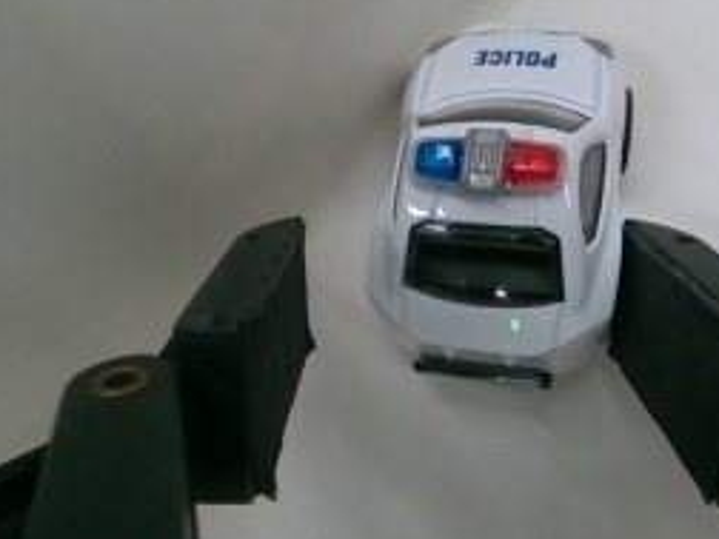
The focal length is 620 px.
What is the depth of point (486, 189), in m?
0.085
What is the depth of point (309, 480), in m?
0.122
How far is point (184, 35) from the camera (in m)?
0.153
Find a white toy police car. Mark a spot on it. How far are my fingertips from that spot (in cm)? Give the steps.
Where the fingertips would meet: at (455, 266), depth ≈ 11.2 cm
White toy police car: at (497, 226), depth ≈ 8.5 cm
Forward = object depth - fingertip depth = 8.5 - 11.2 = -2.7 cm
Right of the fingertips ≈ 0.4 cm
Down from the fingertips ≈ -0.7 cm
Straight-line distance = √(forward² + right² + down²) = √((-2.7)² + 0.4² + (-0.7)²) = 2.8 cm
